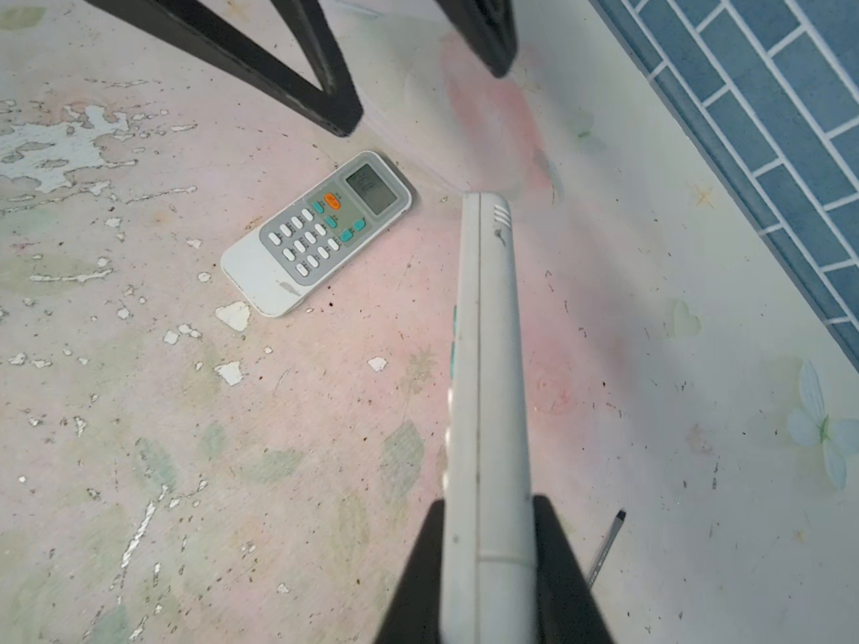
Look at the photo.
[request] narrower than 7.7 cm, the white remote?
(1) No
(2) Yes
[reply] (2)
[request] How long is it, the white remote?
(1) 13.7 cm
(2) 22.0 cm
[reply] (1)
